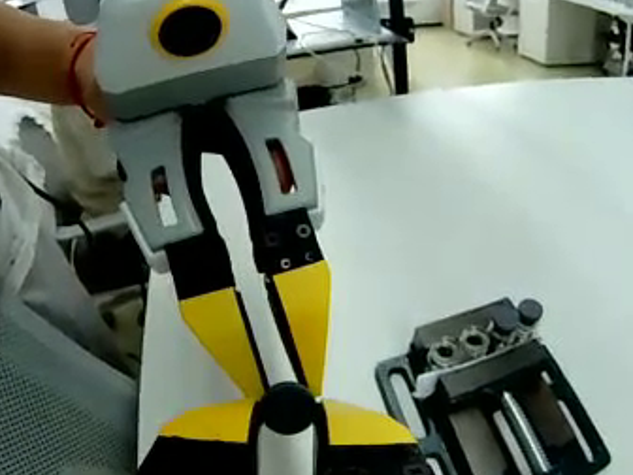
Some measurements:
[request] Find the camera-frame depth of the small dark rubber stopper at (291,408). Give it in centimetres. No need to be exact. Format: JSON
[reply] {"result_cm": 12}
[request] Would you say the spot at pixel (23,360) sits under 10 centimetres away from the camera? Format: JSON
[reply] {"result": false}
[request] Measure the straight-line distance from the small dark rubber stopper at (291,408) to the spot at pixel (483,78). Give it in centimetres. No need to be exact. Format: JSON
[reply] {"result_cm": 334}
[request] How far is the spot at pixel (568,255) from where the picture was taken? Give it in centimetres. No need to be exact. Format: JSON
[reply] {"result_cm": 36}
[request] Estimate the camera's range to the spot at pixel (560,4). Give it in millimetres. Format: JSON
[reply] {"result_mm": 2688}
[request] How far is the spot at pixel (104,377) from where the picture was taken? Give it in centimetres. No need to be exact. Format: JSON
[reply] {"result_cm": 27}
